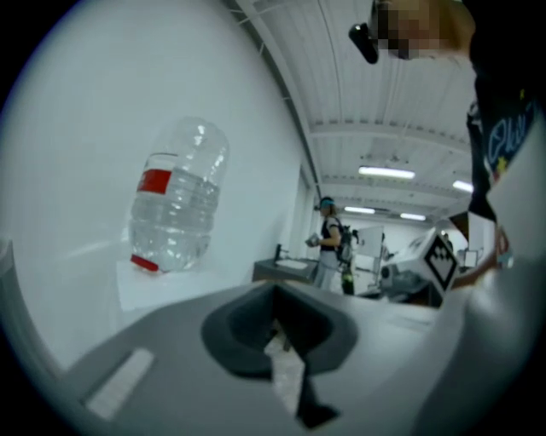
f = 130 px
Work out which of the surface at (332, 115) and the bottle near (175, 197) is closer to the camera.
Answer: The closer one is the bottle near (175, 197).
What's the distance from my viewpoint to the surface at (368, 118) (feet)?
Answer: 4.7 feet or so.
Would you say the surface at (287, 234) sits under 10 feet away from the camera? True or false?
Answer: true
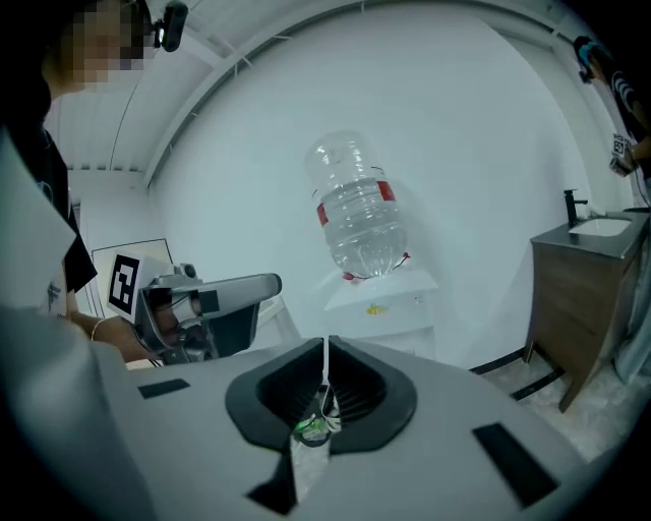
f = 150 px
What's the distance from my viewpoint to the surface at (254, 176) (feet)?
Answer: 2.6 feet or so.
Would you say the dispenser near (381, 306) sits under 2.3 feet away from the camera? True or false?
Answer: true
